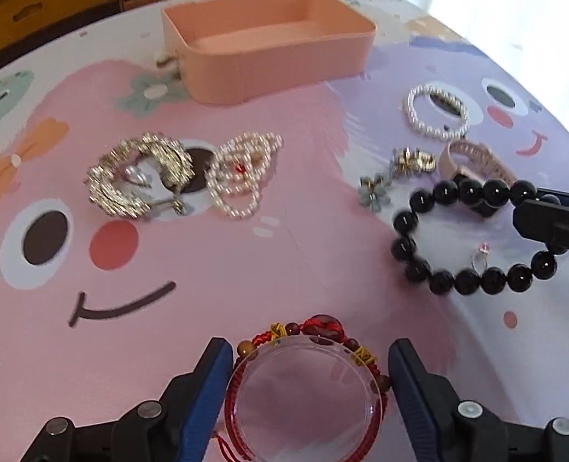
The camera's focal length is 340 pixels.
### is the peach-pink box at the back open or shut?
The box is open at the top.

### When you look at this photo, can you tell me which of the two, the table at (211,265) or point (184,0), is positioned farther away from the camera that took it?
Point (184,0)

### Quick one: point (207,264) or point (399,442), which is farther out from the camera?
Point (207,264)

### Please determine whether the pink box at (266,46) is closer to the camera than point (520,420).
No

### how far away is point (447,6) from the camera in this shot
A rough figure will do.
39 cm

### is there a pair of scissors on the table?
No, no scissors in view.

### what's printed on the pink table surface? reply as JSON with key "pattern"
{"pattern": "cartoon faces and flowers"}

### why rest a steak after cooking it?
So it keeps more of its juices.

